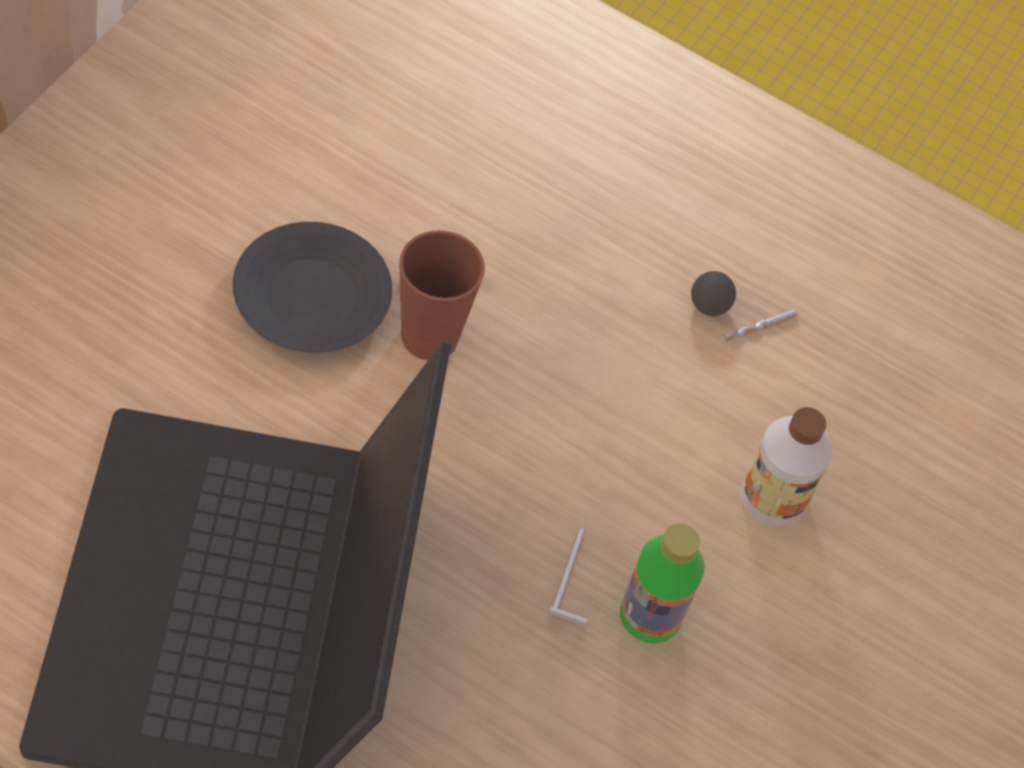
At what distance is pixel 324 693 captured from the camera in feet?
5.53

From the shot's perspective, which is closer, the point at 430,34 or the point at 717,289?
the point at 717,289

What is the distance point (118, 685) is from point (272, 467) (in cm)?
24.0

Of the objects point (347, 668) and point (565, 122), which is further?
point (565, 122)

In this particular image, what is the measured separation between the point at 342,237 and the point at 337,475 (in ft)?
0.83

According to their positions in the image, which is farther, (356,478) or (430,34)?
(430,34)

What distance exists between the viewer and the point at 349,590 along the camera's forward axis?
1.72 meters

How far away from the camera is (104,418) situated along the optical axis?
73.26 inches

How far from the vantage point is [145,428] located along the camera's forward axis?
184.7 centimetres

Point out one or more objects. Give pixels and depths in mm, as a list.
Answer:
- laptop [234,594]: 1772 mm
- bottle [787,468]: 1812 mm

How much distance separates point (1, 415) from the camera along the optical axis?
1849 mm

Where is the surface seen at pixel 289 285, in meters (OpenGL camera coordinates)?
(-0.206, 0.091, -1.956)

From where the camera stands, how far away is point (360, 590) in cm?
168.4

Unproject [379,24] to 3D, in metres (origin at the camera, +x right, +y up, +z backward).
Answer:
(-0.134, 0.365, -2.145)

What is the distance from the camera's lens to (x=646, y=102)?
7.003ft

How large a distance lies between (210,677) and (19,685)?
6.07 inches

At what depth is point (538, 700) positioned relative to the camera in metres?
1.77

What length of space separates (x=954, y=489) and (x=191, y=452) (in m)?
0.69
